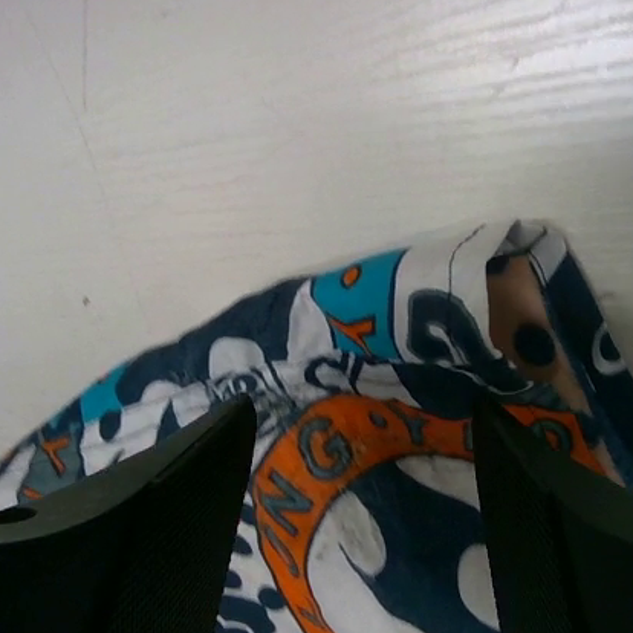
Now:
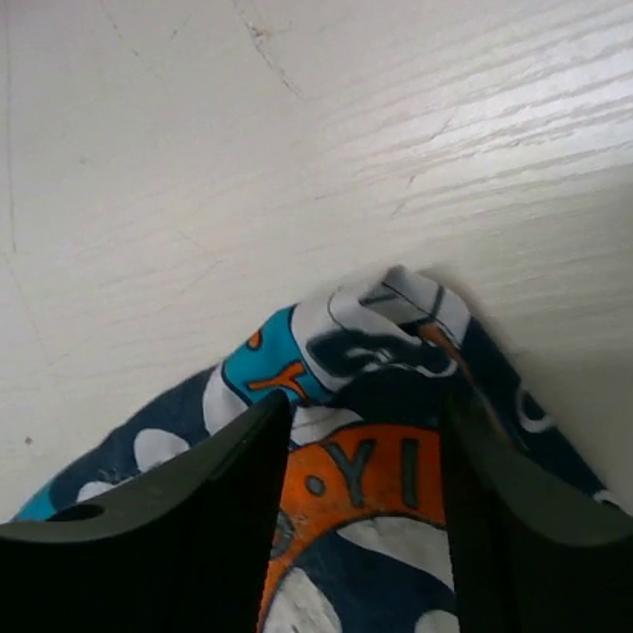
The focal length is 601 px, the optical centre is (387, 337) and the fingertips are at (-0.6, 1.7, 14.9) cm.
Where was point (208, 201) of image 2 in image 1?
[297, 67]
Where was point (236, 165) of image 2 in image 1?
[330, 31]
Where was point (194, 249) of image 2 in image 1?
[277, 118]
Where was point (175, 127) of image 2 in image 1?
out of view
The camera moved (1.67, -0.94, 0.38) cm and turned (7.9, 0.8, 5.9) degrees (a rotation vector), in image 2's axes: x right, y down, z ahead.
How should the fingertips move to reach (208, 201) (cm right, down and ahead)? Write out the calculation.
In image 1: (297, 67)
Lens distortion: small
With the camera's turn undone = (297, 67) rotated by (-7.9, -0.8, -5.9) degrees = (271, 171)
Disparity in x = 271 - 208 = 63 px
Pixels from centre = 271 - 387 = -116 px
Depth = (focal length * move right - pixels from centre * move ahead) / disparity = (601 * 1.67 - (-116) * 0.38) / 63 = (1003.67 - (-44.08)) / 63 = 1047.75 / 63 = 16.6 cm
Right of the camera = (x - centre x) * depth / focal length = (208 - 387) * 16.6 / 601 = -4.9 cm
Down from the camera = (y - centre y) * depth / focal length = (201 - 337) * 16.6 / 601 = -3.8 cm
Offset = (right, down, depth) - fingertips = (-4.9, -3.8, 16.6) - (-0.6, 1.7, 14.9) = (-4.3, -5.5, 1.7) cm
Between the fingers? no
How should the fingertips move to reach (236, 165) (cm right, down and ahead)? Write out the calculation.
In image 1: (330, 31)
Lens distortion: small
With the camera's turn undone = (330, 31) rotated by (-7.9, -0.8, -5.9) degrees = (300, 136)
Disparity in x = 300 - 236 = 64 px
Pixels from centre = 300 - 387 = -87 px
Depth = (focal length * move right - pixels from centre * move ahead) / disparity = (601 * 1.67 - (-87) * 0.38) / 64 = (1003.67 - (-33.06)) / 64 = 1036.73 / 64 = 16.2 cm
Right of the camera = (x - centre x) * depth / focal length = (236 - 387) * 16.2 / 601 = -4.1 cm
Down from the camera = (y - centre y) * depth / focal length = (165 - 337) * 16.2 / 601 = -4.6 cm
Offset = (right, down, depth) - fingertips = (-4.1, -4.6, 16.2) - (-0.6, 1.7, 14.9) = (-3.5, -6.3, 1.3) cm
Between the fingers? no
